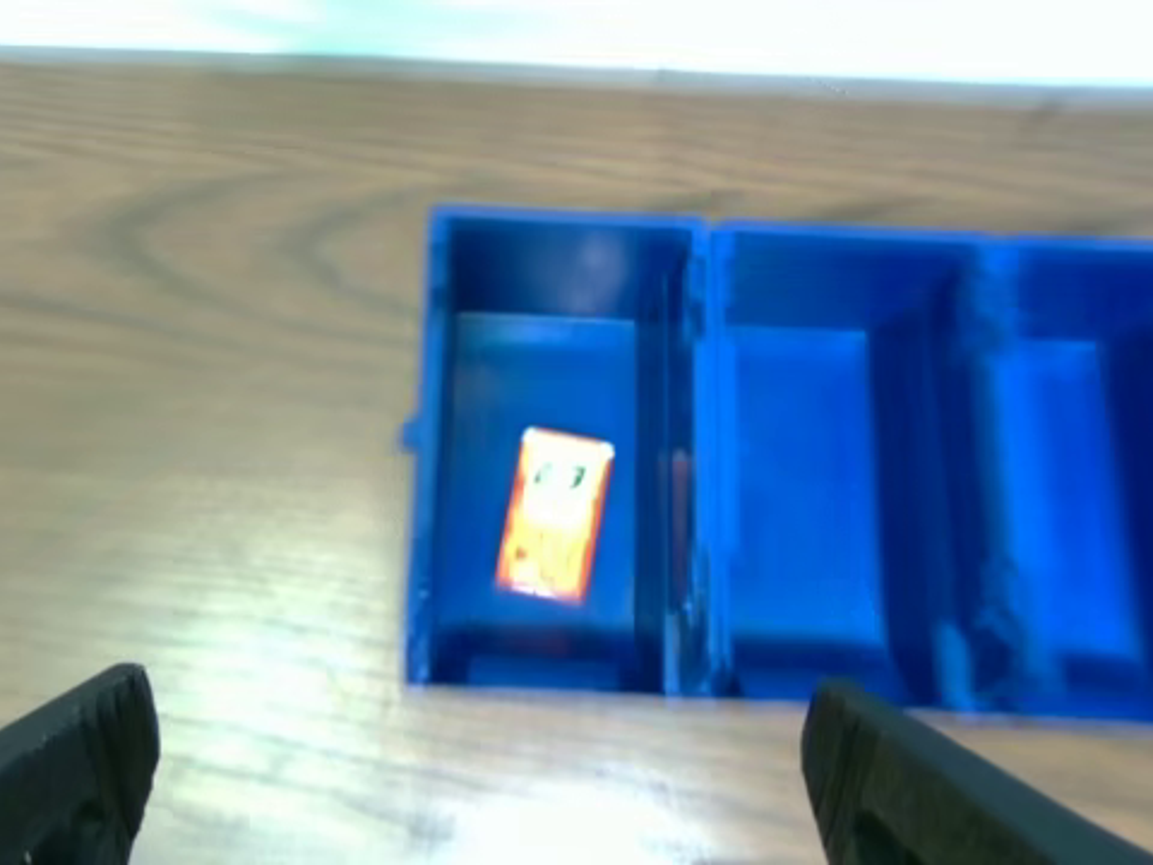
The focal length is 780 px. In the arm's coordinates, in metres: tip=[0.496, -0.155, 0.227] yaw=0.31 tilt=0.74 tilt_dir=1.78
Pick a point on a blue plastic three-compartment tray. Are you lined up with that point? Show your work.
Blue plastic three-compartment tray: pixel (921, 416)
Going straight down, the gripper lands at: (444, 673)
Offset right in the picture ≈ 0.179 m
Offset up in the picture ≈ 0.101 m
Picture right, in the arm's axes = (cos(yaw), sin(yaw)) = (cos(0.31), sin(0.31)) = (0.952, 0.305)
Picture up, in the arm's axes = (-sin(yaw), cos(yaw)) = (-0.305, 0.952)
Move = offset right * picture right + offset up * picture up = 0.179 * (0.952, 0.305) + 0.101 * (-0.305, 0.952) = (0.140, 0.151) m
Goal = tip + move = (0.496, -0.155) + (0.140, 0.151) = (0.636, -0.004) m
Distance to move = sqrt(0.140^2 + 0.151^2) = 0.206 m
Lined up (within 0.02 m)? 0.206 >= 0.02, so no
